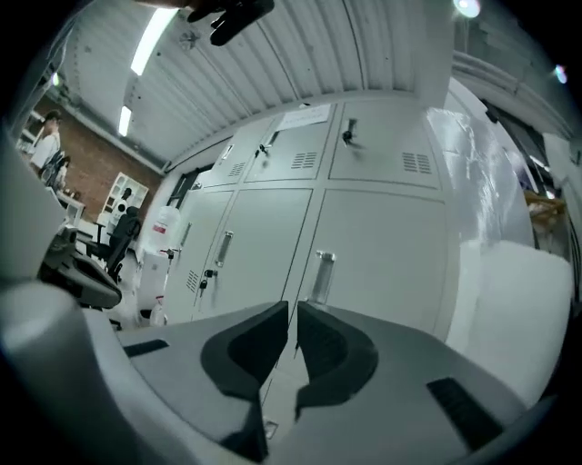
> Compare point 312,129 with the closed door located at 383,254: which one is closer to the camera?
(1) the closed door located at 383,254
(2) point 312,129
1
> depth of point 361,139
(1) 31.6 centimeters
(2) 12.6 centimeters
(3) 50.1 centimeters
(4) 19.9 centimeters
1
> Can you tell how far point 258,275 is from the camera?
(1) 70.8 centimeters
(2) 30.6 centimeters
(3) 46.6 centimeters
2
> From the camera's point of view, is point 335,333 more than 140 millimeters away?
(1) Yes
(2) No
2
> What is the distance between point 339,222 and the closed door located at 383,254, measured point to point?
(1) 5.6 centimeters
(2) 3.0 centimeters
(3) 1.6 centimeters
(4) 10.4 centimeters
4
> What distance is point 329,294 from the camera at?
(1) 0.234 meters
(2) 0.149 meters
1
